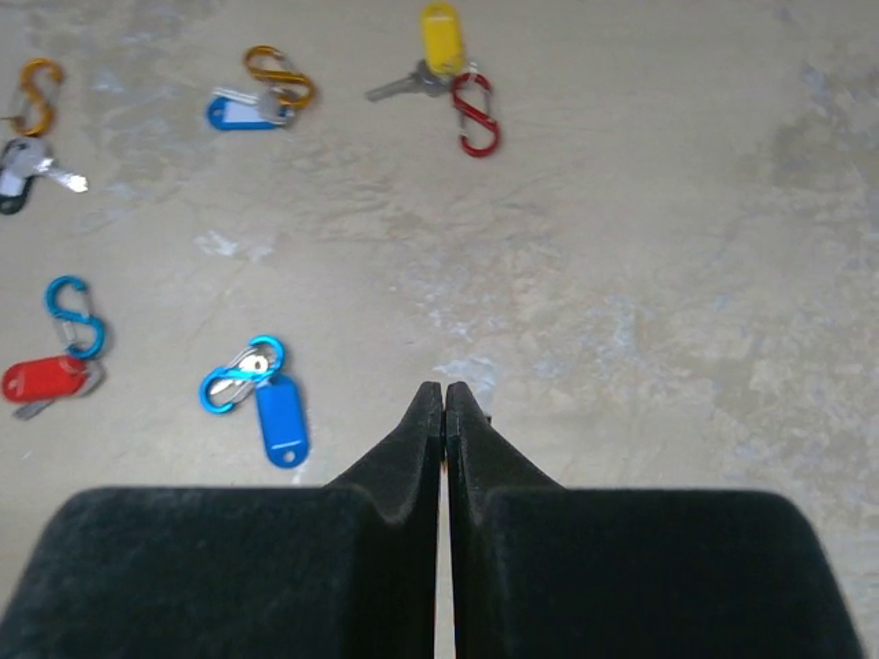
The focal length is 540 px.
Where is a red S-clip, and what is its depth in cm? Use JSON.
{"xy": [469, 113], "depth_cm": 30.3}
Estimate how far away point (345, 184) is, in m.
0.304
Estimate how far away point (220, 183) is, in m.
0.310
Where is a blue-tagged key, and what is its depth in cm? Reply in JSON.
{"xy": [279, 404], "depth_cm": 27.7}
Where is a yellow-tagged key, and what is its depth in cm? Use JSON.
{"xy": [441, 28], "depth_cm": 31.6}
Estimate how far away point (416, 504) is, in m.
0.066
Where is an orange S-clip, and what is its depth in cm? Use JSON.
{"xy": [284, 76], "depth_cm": 31.2}
